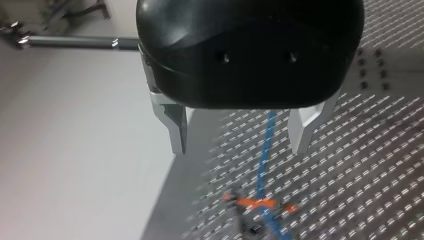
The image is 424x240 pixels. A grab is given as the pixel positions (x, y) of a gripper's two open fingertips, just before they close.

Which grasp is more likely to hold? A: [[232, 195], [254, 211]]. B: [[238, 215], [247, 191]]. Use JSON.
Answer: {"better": "B", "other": "too_narrow"}

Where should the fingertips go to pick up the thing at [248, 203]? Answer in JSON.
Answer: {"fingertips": [[240, 217], [246, 190]]}

